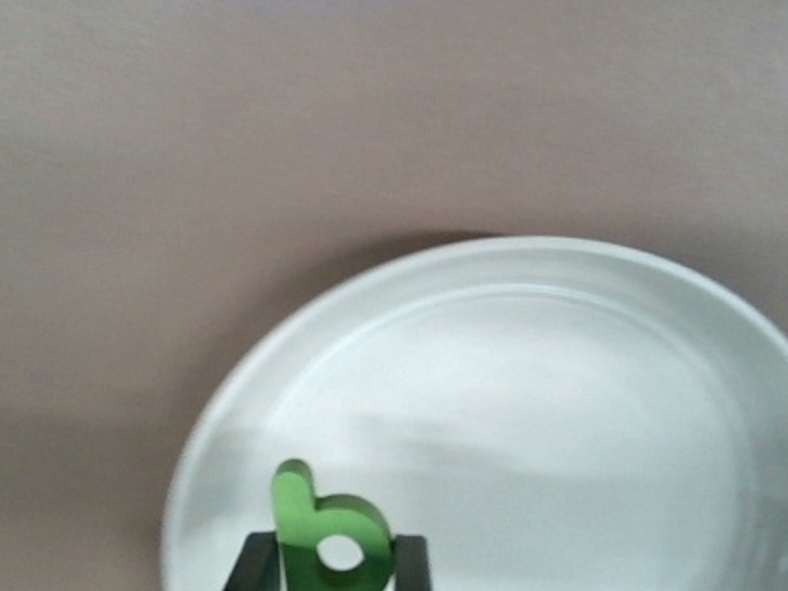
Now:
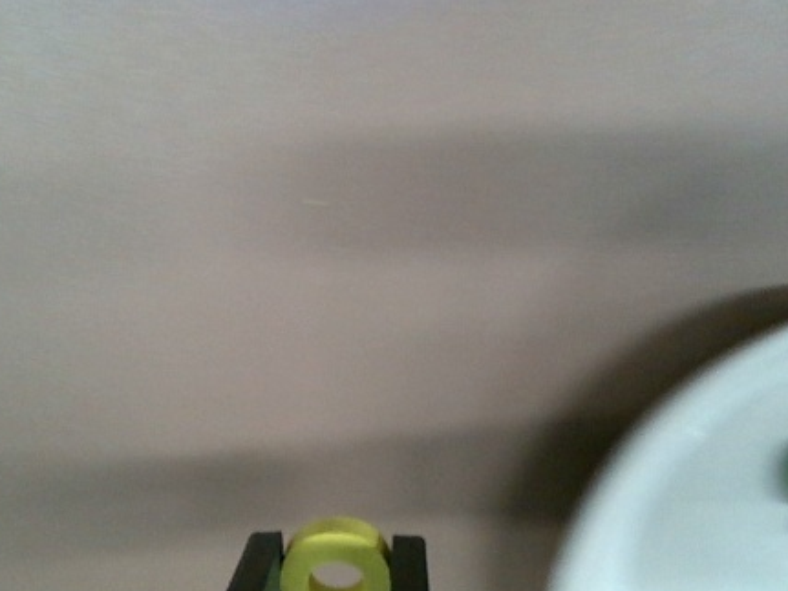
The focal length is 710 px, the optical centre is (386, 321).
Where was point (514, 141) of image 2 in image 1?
[194, 38]
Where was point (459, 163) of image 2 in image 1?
[138, 51]
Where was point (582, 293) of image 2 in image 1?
[258, 207]
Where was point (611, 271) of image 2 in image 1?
[288, 189]
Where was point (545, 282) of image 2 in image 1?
[220, 190]
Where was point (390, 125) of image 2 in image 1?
[69, 0]
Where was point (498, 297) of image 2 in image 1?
[171, 197]
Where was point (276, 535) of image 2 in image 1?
on the gripper
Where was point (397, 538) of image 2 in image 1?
on the gripper
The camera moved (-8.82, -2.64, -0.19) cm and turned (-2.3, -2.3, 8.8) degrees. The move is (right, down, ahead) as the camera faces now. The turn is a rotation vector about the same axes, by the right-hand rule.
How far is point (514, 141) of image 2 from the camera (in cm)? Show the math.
In image 1: (194, 38)
Lens distortion: small
Corrected for the turn = (194, 38) rotated by (2.3, 2.3, -8.8) degrees = (178, 39)
Shift in x = 178 - 514 = -336 px
Pixels from centre = 178 - 386 = -208 px
Depth = (focal length * move right - pixels from centre * move ahead) / shift = (710 * (-8.82) - (-208) * (-0.19)) / (-336) = (-6262.2 - 39.52) / (-336) = -6301.72 / (-336) = 18.8 cm
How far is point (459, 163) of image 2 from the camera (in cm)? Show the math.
In image 1: (138, 51)
Lens distortion: small
Corrected for the turn = (138, 51) rotated by (2.3, 2.3, -8.8) degrees = (126, 61)
Shift in x = 126 - 459 = -333 px
Pixels from centre = 126 - 386 = -260 px
Depth = (focal length * move right - pixels from centre * move ahead) / shift = (710 * (-8.82) - (-260) * (-0.19)) / (-333) = (-6262.2 - 49.4) / (-333) = -6311.6 / (-333) = 19.0 cm
